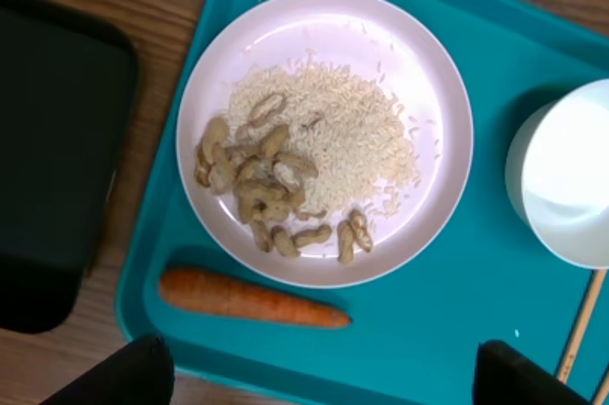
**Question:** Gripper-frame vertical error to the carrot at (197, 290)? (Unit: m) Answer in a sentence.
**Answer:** The gripper's vertical error to the carrot at (197, 290), expressed in its own frame, is 0.121 m down.

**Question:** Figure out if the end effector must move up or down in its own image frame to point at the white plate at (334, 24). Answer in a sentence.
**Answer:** It's up.

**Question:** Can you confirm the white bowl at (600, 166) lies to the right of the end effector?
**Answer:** yes

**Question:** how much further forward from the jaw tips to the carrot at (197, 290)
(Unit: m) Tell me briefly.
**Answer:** Still 0.175 m.

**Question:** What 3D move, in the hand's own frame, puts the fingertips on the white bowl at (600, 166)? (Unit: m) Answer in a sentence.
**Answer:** You'd move 0.197 m right, 0.069 m down and 0.248 m forward.

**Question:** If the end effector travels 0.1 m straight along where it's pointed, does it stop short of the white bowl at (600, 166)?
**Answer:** yes

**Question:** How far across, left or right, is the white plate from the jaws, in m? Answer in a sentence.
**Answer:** It's 0.006 m right.

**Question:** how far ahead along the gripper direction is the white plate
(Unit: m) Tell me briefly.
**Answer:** Still 0.251 m.

